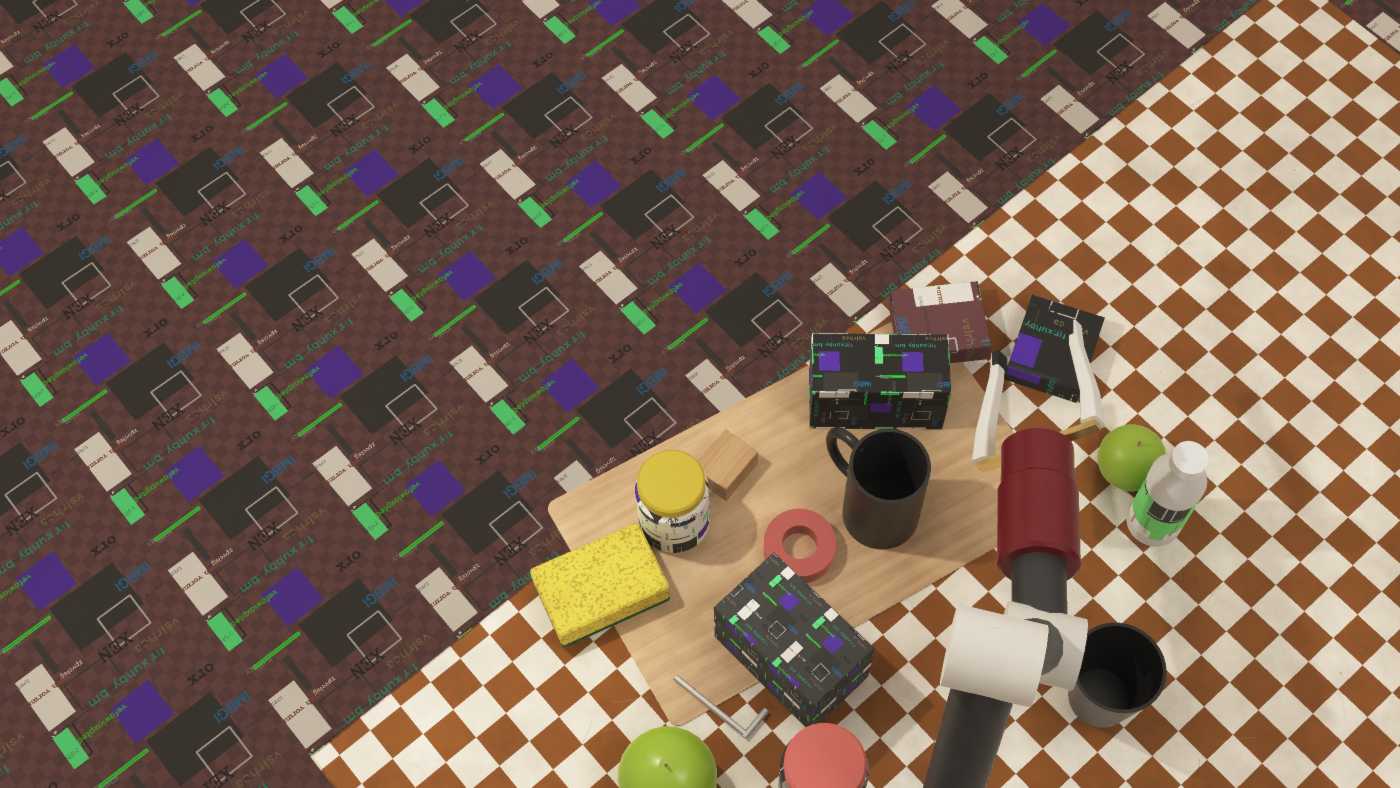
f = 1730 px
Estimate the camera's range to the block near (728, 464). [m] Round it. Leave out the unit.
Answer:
1.6
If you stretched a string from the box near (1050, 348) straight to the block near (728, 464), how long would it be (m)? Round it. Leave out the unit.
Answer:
0.3
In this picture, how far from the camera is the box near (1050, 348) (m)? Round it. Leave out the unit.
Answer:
1.6
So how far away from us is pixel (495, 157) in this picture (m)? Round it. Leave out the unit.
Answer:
2.8
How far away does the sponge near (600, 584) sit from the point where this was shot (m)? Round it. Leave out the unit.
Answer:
1.5
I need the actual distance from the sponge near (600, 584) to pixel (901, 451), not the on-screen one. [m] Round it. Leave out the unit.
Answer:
0.3
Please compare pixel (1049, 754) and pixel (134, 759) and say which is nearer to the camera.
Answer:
pixel (1049, 754)
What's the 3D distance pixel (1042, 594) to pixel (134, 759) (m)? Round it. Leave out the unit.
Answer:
1.5
